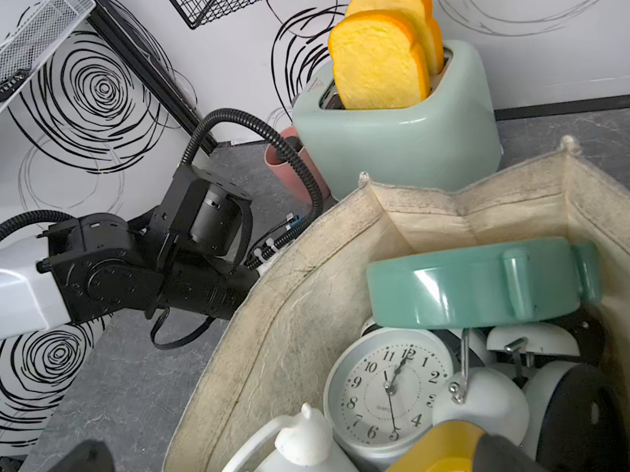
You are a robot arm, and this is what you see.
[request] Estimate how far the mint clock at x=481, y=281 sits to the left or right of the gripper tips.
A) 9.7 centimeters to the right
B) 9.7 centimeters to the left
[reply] A
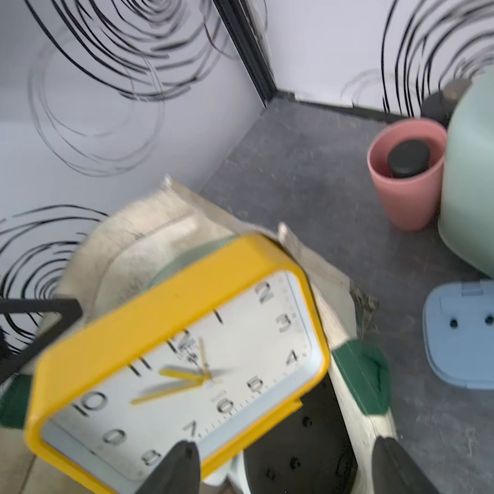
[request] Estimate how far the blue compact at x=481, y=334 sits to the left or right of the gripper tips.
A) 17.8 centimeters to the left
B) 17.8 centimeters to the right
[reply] B
